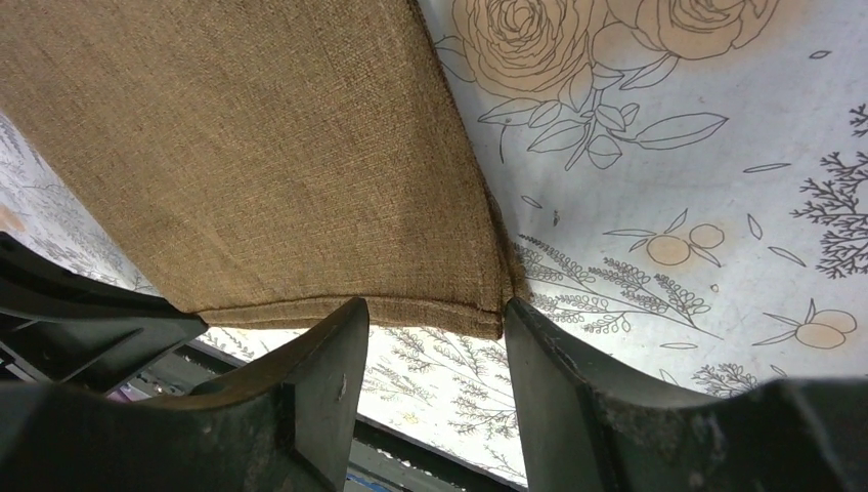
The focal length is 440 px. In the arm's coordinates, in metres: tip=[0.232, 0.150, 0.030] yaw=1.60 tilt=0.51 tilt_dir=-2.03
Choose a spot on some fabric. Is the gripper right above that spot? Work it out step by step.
Fabric: pixel (243, 125)
Spot straight below the gripper: (462, 268)
Error right in the image ≈ -0.096 m
Error up in the image ≈ 0.040 m
Image right, in the arm's axes = (cos(yaw), sin(yaw)) = (cos(1.60), sin(1.60)) = (-0.029, 1.000)
Image up, in the arm's axes = (-sin(yaw), cos(yaw)) = (-1.000, -0.029)
Move = error right · image right + error up · image up = -0.096 · (-0.029, 1.000) + 0.040 · (-1.000, -0.029) = (-0.037, -0.097) m
New position = tip + move = (0.232, 0.150) + (-0.037, -0.097) = (0.195, 0.053) m
Length of the move = √((-0.037)² + (-0.097)²) = 0.104 m
Lined up (within 0.02 m)? 0.104 ≥ 0.02, so no
